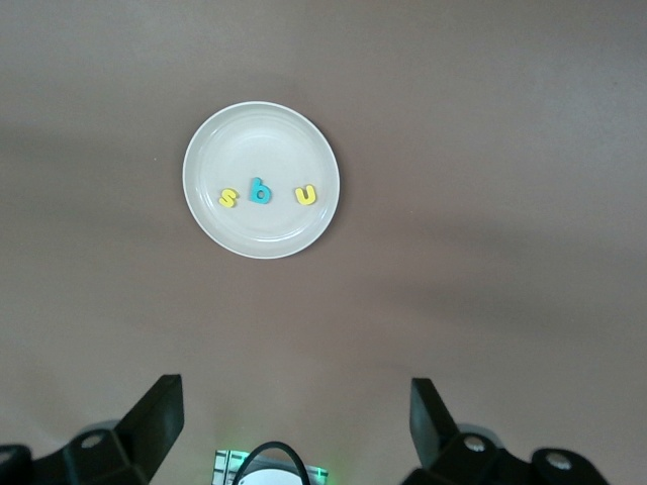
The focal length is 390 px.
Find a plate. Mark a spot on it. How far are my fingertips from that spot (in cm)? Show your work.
Where the fingertips would meet: at (300, 386), depth ≈ 16.4 cm
Plate: at (259, 174), depth ≈ 50.9 cm
Forward = object depth − fingertip depth = 50.9 − 16.4 = 34.5 cm
Right of the fingertips ≈ -7.6 cm
Down from the fingertips ≈ -15.0 cm
Total distance = √(forward² + right² + down²) = √(34.5² + (-7.6)² + (-15.0)²) = 38.4 cm
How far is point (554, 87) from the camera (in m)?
0.462
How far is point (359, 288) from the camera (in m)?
0.558
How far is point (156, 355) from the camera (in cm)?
61.3
